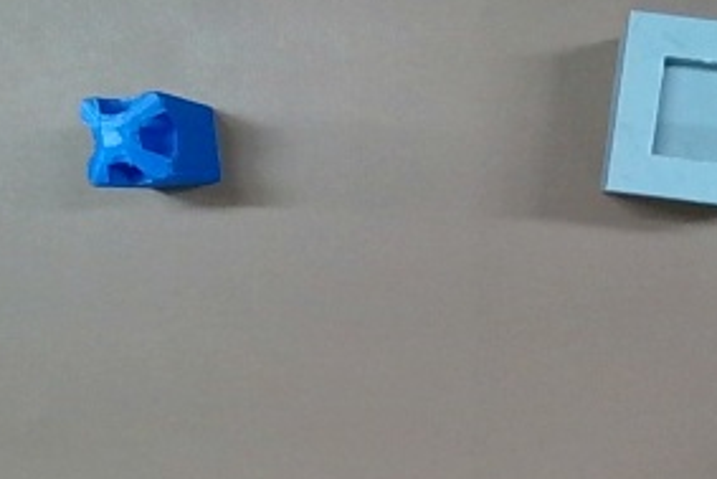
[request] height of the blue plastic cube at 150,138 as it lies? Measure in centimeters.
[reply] 8.7 centimetres
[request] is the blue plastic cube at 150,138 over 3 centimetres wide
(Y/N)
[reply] Y
